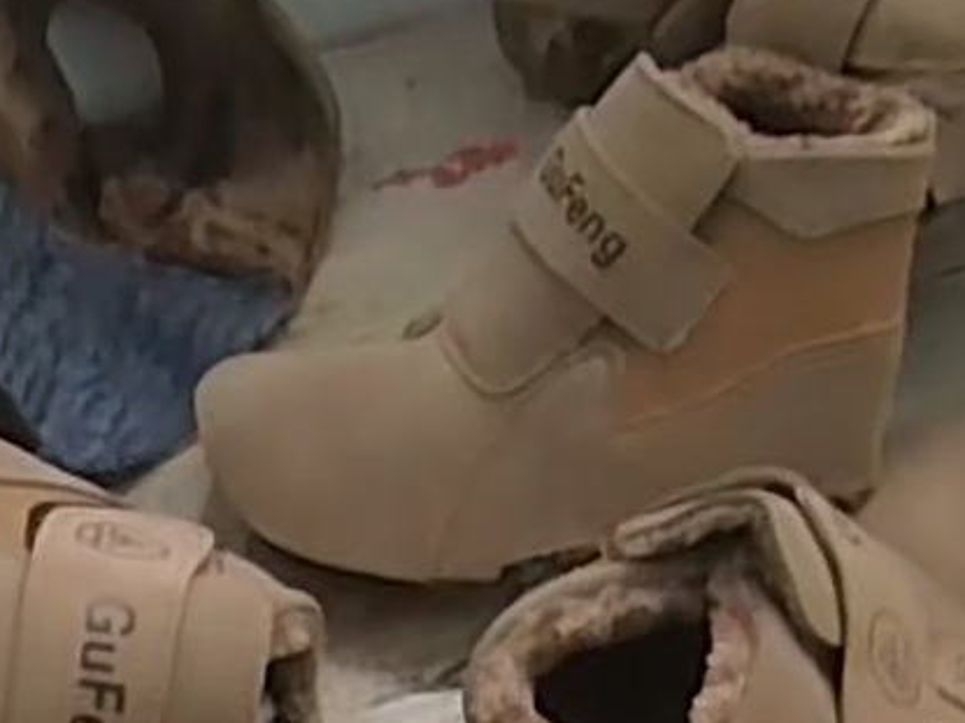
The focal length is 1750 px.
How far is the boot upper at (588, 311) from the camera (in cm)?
58.0
